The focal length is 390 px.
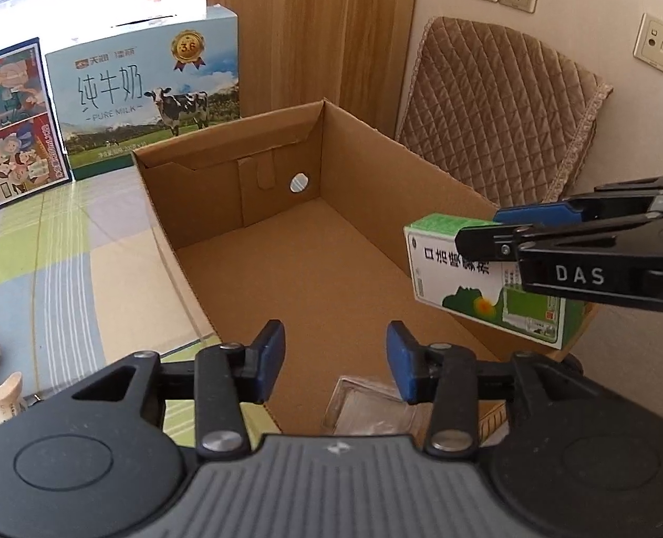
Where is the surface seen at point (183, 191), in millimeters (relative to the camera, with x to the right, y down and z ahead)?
(-146, -74, 361)

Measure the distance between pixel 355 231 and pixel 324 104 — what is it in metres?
0.147

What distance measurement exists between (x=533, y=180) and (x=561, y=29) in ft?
0.976

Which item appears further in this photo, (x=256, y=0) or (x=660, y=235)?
(x=256, y=0)

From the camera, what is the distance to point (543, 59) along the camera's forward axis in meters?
0.541

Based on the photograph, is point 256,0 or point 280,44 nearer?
point 256,0

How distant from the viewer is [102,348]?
31.3 cm

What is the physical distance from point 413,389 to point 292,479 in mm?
54

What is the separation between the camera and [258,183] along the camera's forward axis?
40.8cm

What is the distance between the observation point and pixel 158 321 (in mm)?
342

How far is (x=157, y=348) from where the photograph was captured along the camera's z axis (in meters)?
0.321

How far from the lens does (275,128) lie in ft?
1.234

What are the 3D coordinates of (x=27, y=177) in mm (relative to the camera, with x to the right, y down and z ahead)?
(-443, -121, 431)

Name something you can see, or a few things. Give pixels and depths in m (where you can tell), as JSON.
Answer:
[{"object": "clear crinkled plastic package", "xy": [372, 407]}, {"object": "open brown cardboard box", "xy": [293, 236], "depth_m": 0.434}]

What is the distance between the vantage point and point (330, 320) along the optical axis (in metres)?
0.359

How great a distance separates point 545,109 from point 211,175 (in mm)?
567

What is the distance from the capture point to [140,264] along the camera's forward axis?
1.272 feet

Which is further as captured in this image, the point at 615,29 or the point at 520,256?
the point at 615,29
